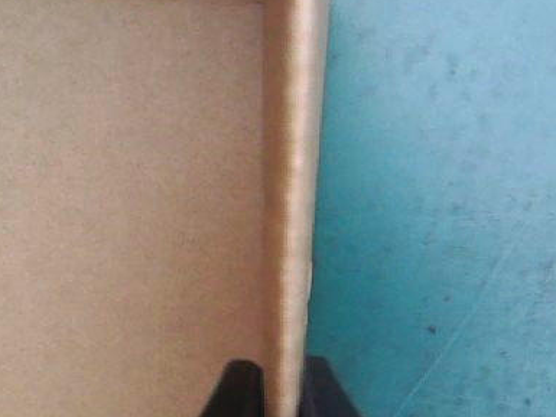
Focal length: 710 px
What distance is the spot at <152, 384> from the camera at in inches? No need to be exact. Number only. 8
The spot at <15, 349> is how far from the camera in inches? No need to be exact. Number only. 8
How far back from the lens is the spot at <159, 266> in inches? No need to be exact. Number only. 8
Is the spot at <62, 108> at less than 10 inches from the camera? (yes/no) yes
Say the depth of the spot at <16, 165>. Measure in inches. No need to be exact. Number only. 8
